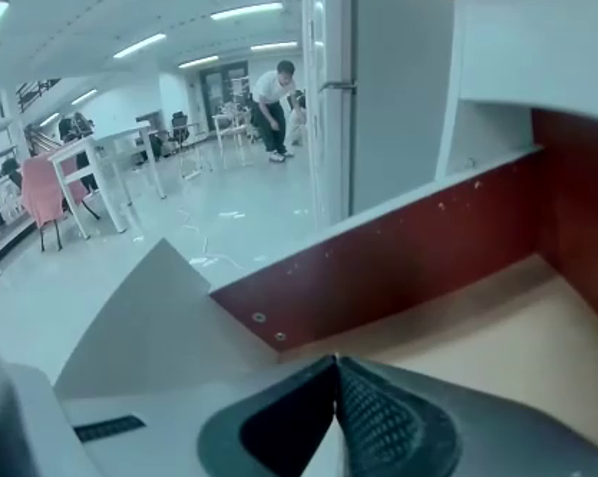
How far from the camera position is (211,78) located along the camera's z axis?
12.569ft

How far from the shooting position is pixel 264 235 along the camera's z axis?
1.29 m

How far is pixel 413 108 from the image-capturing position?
1.188 feet

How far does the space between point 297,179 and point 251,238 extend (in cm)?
104.2

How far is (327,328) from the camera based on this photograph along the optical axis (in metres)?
0.18

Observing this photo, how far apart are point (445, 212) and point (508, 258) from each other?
8.3cm

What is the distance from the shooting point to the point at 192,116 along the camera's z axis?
13.862ft

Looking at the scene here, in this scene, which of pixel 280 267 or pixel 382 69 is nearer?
pixel 280 267

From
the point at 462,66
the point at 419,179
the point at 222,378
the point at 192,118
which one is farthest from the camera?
the point at 192,118

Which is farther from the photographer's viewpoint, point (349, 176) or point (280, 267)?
point (349, 176)

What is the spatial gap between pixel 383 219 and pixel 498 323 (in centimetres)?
11.5

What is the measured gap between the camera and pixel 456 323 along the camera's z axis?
127 mm

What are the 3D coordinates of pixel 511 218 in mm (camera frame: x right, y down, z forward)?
(143, -17, 105)

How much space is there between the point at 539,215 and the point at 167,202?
251.3 cm

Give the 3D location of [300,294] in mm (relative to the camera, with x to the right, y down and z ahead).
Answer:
(0, 42, 159)

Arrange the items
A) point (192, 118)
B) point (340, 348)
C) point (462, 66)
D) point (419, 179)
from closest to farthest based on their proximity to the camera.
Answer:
point (462, 66)
point (340, 348)
point (419, 179)
point (192, 118)

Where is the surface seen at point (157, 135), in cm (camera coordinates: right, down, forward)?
(-302.1, -214.4, 410.8)

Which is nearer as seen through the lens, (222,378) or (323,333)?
(222,378)

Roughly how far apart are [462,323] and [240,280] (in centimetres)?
16.9

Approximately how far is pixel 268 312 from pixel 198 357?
2.51 inches

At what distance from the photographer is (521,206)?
100 mm

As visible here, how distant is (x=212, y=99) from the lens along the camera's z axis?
13.385 feet

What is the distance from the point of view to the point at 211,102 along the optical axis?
4.12 m
